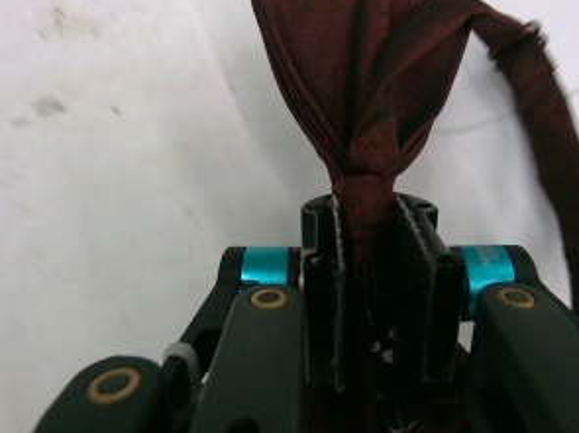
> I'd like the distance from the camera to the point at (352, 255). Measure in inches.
About 3.8in from the camera.
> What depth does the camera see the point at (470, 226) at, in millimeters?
The point at (470, 226) sits about 134mm away.
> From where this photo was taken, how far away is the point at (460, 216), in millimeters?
That's 135mm.
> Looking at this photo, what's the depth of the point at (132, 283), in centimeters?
It's 12.9cm away.
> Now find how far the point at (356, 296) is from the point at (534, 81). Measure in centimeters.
It's about 10.7cm.
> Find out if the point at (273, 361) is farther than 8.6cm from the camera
no
